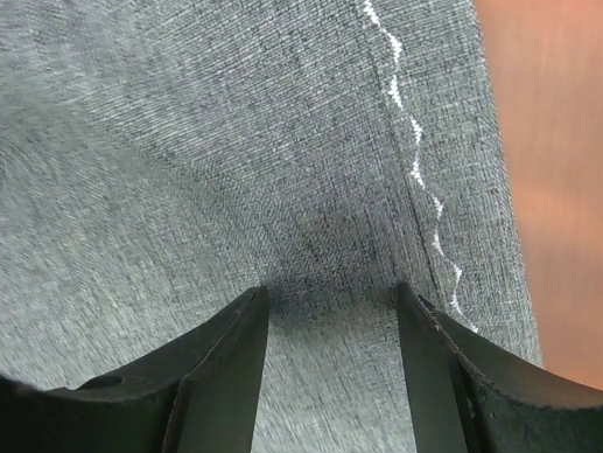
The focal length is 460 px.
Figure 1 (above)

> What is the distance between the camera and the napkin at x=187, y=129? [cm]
14.8
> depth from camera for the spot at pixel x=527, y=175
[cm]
12.7
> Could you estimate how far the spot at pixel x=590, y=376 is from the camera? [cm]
14.8
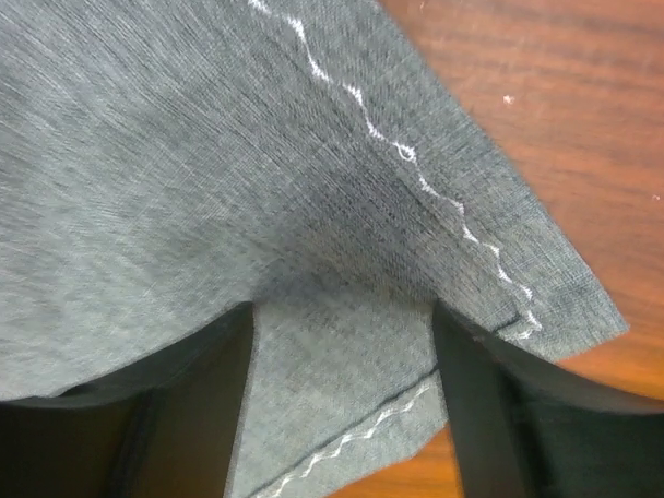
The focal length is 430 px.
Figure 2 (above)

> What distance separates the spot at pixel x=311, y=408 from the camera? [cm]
18.5
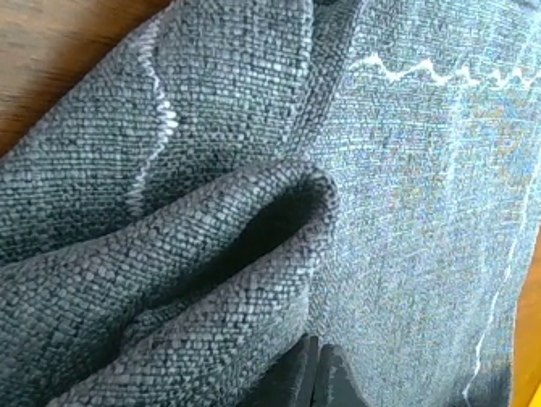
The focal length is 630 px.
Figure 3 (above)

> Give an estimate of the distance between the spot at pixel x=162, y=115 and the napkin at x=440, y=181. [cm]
10.4
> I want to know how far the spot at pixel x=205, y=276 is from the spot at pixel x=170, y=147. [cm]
2.1
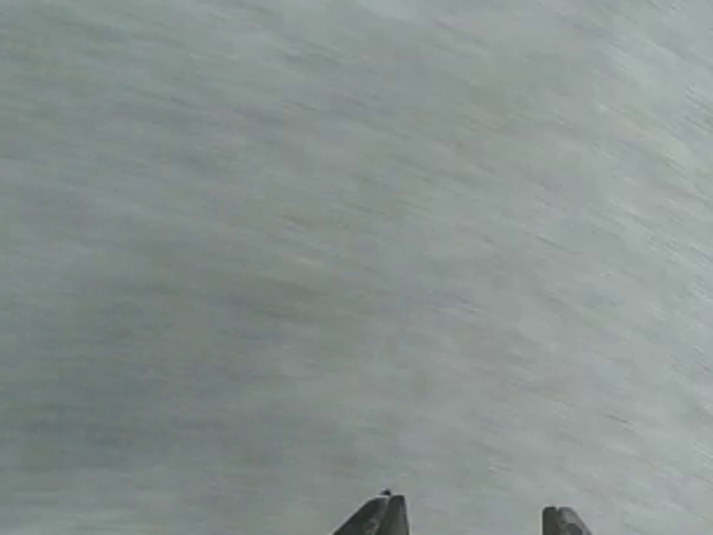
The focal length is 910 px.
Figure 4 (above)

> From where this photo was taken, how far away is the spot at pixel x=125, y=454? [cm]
18.4
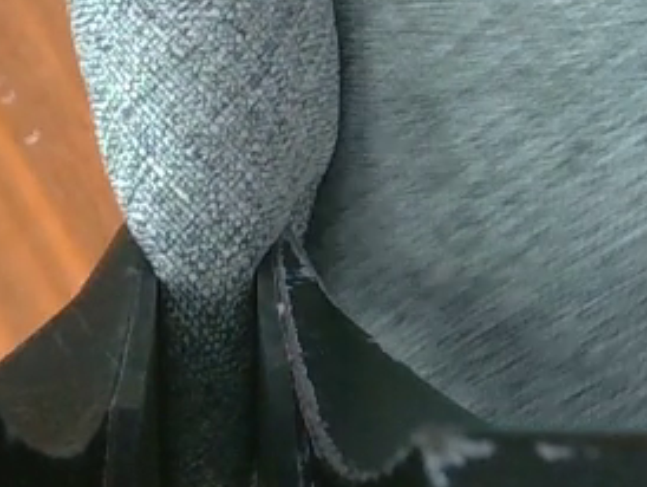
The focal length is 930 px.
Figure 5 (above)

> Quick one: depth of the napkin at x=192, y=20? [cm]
11.0
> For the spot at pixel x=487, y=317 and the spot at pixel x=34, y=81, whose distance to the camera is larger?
spot at pixel x=34, y=81
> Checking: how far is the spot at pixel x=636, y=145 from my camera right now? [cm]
12.1
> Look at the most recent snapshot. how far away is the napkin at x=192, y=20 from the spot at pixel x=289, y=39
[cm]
1.4
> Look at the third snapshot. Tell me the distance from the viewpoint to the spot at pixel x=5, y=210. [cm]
9.0
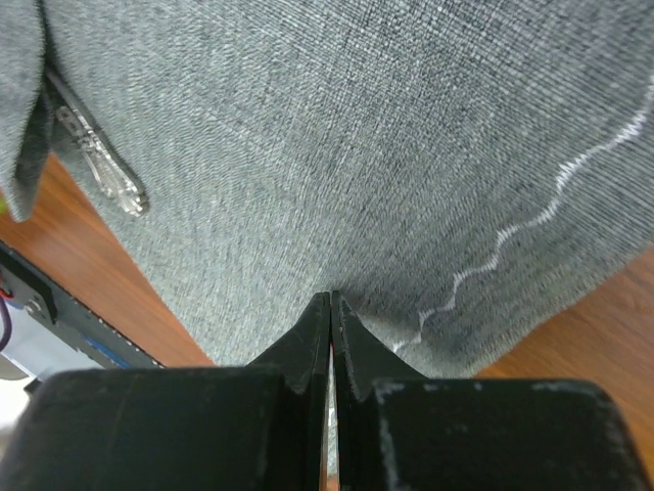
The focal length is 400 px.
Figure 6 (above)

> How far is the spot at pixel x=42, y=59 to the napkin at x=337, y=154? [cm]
11.9
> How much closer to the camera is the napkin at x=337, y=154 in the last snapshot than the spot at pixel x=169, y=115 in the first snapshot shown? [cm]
3.3
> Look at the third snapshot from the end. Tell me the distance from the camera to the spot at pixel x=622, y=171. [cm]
20.5
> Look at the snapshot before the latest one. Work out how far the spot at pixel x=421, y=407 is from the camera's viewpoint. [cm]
8.1
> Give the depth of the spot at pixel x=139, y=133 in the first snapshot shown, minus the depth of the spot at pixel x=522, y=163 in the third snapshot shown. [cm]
-7.3
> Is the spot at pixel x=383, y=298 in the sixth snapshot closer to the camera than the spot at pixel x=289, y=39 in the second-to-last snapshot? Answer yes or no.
No.
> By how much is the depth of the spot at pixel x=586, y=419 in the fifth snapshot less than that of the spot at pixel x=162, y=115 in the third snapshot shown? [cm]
6.2
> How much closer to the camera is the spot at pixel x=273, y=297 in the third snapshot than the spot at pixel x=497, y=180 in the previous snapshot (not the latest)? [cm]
3.2
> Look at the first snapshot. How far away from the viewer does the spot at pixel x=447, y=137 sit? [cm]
13.2
